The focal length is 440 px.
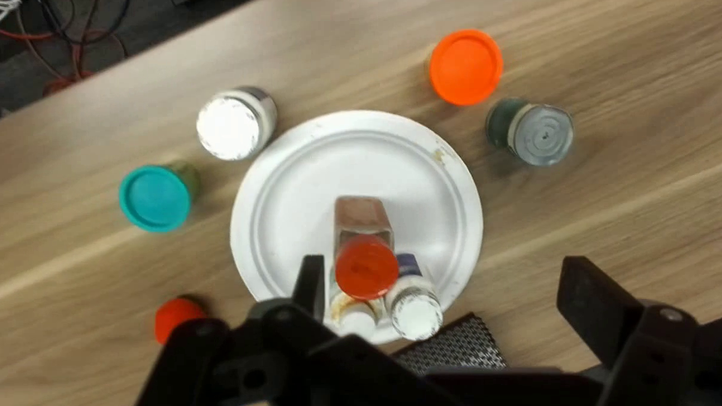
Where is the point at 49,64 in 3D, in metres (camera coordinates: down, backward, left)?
(-0.413, -1.324, 0.931)

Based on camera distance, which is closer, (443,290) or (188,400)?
(188,400)

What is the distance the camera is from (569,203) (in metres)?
0.408

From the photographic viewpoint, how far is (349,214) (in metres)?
0.345

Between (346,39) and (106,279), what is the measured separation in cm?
30.2

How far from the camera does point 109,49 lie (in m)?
1.318

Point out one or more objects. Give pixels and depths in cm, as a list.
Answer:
- round white plate (359, 165): 38.0 cm

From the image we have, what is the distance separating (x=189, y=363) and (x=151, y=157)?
1.038 ft

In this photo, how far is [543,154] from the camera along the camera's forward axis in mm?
324

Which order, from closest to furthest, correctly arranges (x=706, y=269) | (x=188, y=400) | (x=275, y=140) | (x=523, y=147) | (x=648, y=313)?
(x=188, y=400) < (x=648, y=313) < (x=523, y=147) < (x=275, y=140) < (x=706, y=269)

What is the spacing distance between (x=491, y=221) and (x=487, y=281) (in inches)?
2.47

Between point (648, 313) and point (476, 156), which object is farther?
point (476, 156)

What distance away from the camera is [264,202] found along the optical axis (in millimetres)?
373

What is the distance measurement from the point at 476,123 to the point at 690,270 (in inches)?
10.87

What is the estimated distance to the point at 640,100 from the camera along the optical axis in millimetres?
382

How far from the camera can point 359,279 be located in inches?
11.65

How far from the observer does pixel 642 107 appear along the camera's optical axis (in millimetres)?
384

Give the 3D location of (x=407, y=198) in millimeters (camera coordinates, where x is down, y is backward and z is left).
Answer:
(-4, -394, -41)
